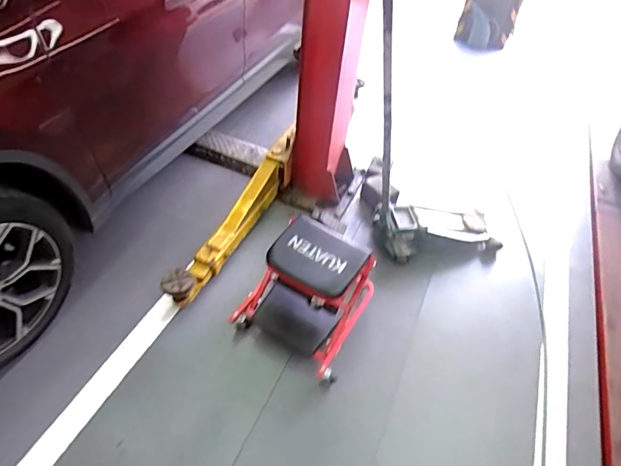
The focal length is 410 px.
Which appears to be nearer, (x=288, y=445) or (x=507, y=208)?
(x=288, y=445)

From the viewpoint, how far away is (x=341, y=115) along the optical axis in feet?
6.695

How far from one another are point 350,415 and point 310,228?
2.355 feet

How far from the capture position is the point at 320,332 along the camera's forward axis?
157.9 cm

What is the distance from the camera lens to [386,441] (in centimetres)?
149.0

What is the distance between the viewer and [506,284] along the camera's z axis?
2010mm

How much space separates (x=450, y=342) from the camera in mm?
1740

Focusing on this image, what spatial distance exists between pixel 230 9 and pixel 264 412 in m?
1.958

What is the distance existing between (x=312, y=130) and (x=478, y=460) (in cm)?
157.9

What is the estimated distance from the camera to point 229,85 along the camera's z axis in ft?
7.530

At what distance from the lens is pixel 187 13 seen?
78.48 inches

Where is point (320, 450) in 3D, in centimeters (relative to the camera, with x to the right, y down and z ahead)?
(3.6, 78.8, 148.9)

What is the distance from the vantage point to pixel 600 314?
177.1cm

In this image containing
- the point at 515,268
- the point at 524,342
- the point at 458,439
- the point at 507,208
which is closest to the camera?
the point at 458,439

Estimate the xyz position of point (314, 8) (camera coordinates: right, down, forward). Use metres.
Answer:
(0.018, -0.960, 1.756)

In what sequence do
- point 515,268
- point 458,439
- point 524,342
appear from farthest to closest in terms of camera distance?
point 515,268 > point 524,342 > point 458,439

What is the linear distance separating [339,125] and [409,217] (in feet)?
1.906

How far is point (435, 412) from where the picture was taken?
5.029 feet

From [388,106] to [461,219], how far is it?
33.31 inches

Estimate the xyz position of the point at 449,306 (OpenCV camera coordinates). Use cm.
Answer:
(64.1, 33.6, 188.9)

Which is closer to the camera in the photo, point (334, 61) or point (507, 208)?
point (334, 61)

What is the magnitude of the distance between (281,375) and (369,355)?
36.5 cm
